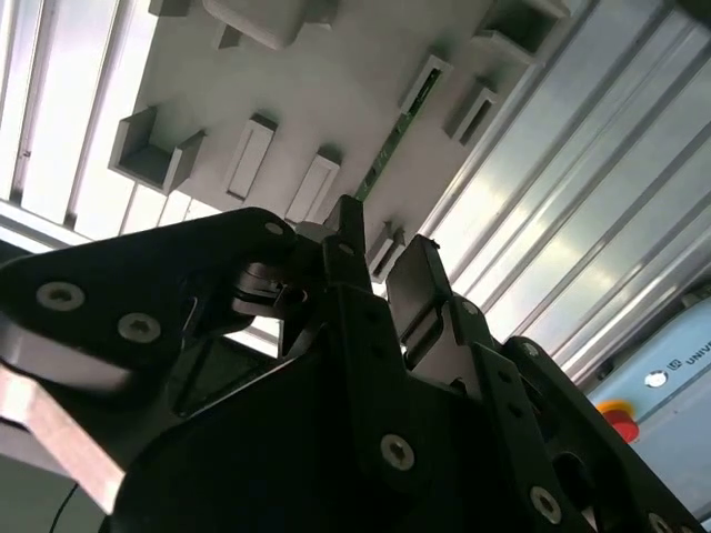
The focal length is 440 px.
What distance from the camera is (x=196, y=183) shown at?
305 millimetres

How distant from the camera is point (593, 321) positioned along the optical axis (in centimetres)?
36.3

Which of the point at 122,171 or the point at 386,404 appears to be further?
the point at 122,171

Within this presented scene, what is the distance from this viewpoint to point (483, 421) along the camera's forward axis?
82 millimetres

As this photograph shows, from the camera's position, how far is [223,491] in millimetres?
58

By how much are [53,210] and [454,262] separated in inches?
12.06

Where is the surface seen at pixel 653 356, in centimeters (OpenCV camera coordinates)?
(23.2, 7.3, 33.7)

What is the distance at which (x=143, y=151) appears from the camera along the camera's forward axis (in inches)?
11.19

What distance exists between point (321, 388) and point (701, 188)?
1.125 ft

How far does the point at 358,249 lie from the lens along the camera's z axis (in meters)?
0.122

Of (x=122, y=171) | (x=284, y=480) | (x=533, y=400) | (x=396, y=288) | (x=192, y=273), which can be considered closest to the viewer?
(x=284, y=480)

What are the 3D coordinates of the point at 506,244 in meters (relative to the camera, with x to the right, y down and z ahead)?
(0.114, -0.014, 0.331)

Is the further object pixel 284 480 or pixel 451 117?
pixel 451 117

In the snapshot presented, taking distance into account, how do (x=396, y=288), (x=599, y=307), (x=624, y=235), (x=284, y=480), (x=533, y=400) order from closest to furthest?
1. (x=284, y=480)
2. (x=533, y=400)
3. (x=396, y=288)
4. (x=624, y=235)
5. (x=599, y=307)

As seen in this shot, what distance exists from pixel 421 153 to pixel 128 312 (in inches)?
9.76

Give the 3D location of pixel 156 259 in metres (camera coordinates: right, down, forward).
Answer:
(-0.039, -0.001, 0.086)

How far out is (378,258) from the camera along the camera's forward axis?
1.004 ft

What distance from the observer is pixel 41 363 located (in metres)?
0.065

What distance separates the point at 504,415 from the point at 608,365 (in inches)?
13.70

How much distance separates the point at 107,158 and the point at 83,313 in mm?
284

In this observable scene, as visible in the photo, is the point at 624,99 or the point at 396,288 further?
the point at 624,99

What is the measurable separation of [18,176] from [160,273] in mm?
320

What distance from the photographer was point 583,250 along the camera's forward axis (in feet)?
1.086
